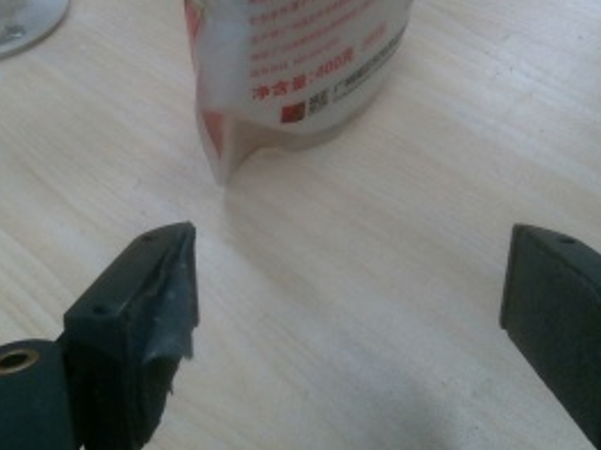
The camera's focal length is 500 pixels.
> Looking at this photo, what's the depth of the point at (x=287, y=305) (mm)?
Around 153 mm.
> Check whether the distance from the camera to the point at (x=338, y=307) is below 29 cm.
yep
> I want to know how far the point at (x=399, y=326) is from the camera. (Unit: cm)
Depth: 15 cm.
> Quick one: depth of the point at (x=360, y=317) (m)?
About 0.15 m.
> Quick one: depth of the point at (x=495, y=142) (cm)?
19 cm from the camera.
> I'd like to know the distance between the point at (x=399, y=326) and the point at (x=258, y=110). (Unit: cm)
Straight line: 8 cm.
